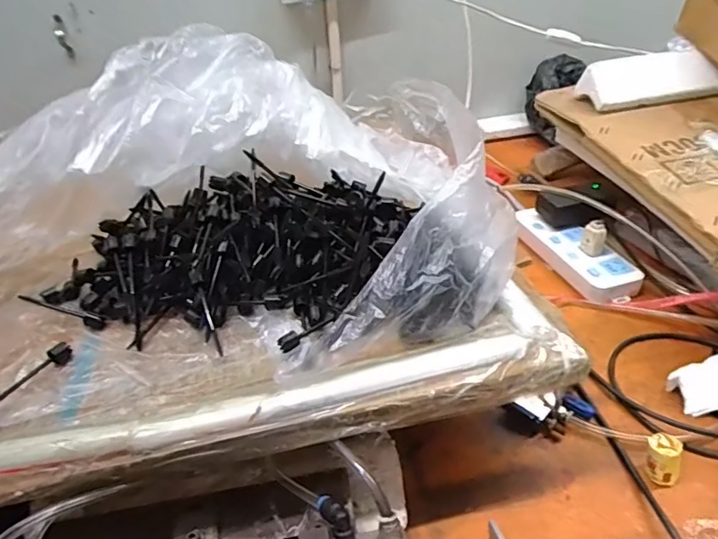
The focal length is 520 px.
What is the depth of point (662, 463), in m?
0.445
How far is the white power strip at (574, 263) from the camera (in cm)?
71.9
